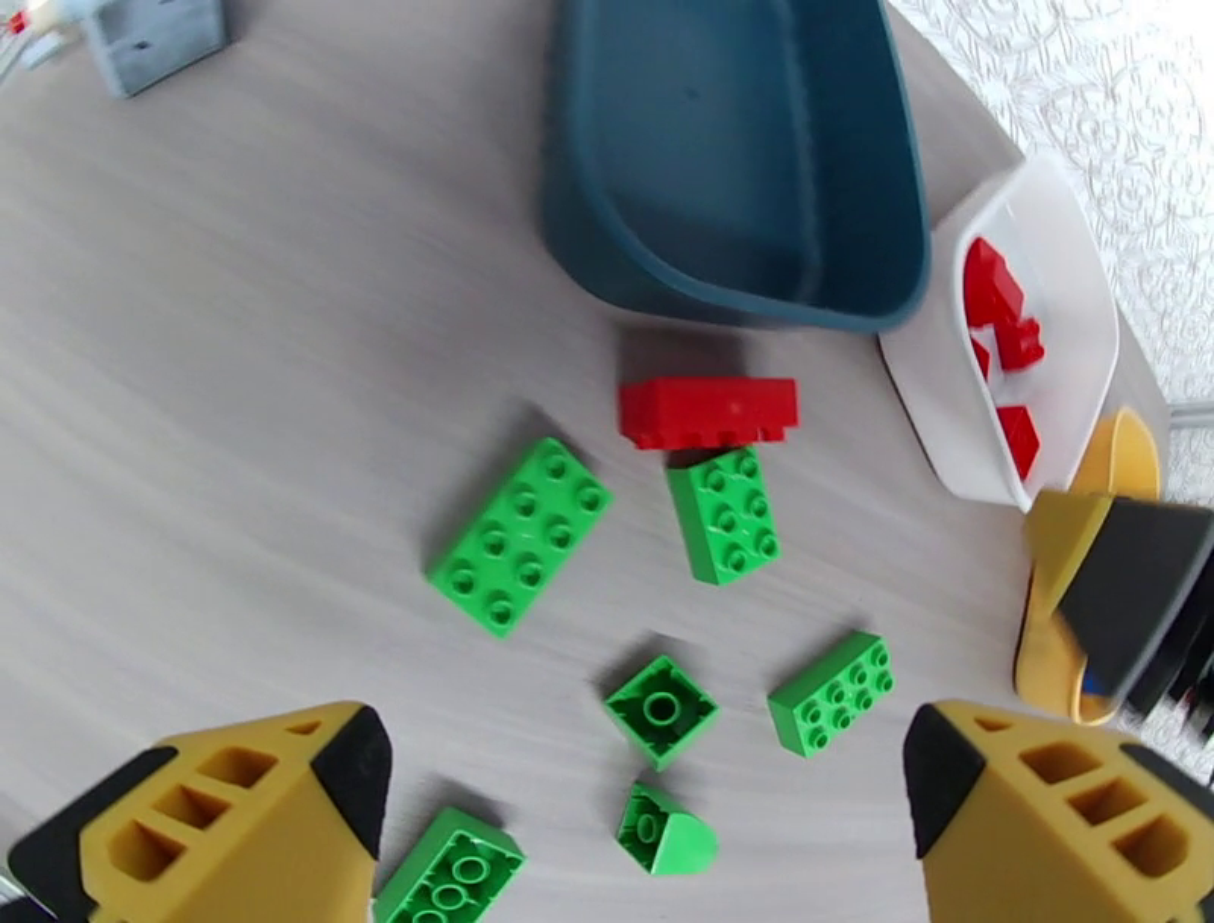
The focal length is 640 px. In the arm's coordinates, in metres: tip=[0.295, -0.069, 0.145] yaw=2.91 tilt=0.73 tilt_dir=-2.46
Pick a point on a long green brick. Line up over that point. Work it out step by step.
Long green brick: pixel (815, 706)
Spot straight below the gripper: (439, 612)
Offset right in the image ≈ 0.157 m
Offset up in the image ≈ -0.054 m
Image right, in the arm's axes = (cos(yaw), sin(yaw)) = (cos(2.91), sin(2.91)) = (-0.973, 0.230)
Image up, in the arm's axes = (-sin(yaw), cos(yaw)) = (-0.230, -0.973)
Move = offset right · image right + offset up · image up = 0.157 · (-0.973, 0.230) + (-0.054) · (-0.230, -0.973) = (-0.140, 0.089) m
New position = tip + move = (0.295, -0.069) + (-0.140, 0.089) = (0.155, 0.020) m
Distance to move = √((-0.140)² + 0.089²) = 0.166 m
Lined up before moving (within 0.02 m)? 0.166 ≥ 0.02, so no
